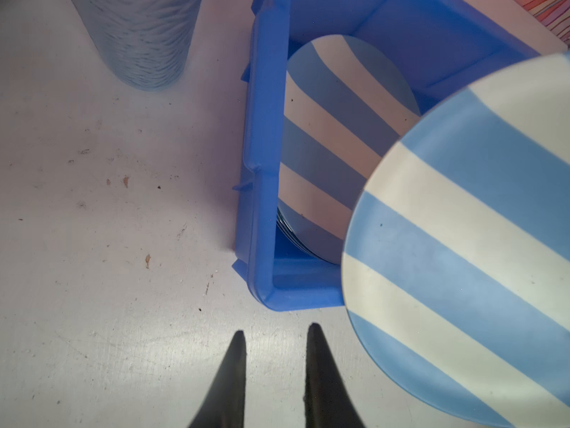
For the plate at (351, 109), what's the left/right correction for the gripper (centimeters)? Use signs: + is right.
8.7
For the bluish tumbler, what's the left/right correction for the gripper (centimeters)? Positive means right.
-6.5
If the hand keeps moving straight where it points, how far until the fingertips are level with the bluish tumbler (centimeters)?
9.7
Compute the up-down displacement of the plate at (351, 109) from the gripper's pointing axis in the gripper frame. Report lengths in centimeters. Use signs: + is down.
-6.6
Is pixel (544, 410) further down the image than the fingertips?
yes
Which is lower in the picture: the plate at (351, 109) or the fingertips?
the fingertips
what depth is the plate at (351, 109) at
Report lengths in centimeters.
22.5
